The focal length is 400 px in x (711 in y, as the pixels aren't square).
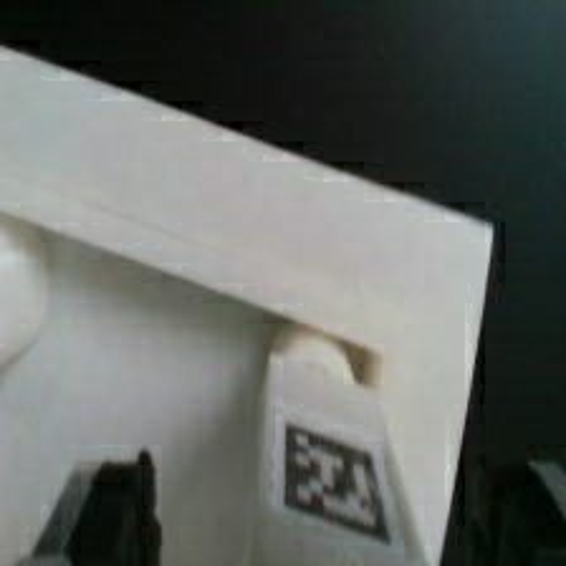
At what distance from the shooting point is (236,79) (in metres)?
0.14

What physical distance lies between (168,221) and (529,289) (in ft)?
0.42

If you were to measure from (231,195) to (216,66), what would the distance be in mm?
38

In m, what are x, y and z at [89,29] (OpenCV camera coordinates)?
(-0.069, -0.049, 0.141)

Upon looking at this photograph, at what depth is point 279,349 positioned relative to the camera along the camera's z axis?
0.13 metres

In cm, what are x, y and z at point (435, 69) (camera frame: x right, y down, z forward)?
(5.2, -4.1, 14.0)

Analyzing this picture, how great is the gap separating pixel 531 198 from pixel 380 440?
8.9cm

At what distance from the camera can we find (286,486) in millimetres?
78

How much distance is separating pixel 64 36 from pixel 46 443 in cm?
8.5

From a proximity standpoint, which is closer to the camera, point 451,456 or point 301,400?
point 301,400

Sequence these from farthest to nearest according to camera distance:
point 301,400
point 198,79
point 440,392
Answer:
point 198,79 > point 440,392 > point 301,400

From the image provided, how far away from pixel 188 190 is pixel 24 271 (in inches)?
2.32

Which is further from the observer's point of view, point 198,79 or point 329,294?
point 198,79

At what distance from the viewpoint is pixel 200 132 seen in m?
0.12

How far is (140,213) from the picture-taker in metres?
0.12

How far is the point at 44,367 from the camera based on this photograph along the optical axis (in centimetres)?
14.9

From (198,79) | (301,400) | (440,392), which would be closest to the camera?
(301,400)

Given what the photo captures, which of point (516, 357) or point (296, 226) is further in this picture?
point (516, 357)

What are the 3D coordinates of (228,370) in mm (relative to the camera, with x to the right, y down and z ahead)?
(-22, 19, 149)

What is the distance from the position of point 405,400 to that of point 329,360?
24mm

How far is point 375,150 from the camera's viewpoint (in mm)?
143

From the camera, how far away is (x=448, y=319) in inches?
4.71

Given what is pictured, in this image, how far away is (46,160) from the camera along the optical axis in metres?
0.12
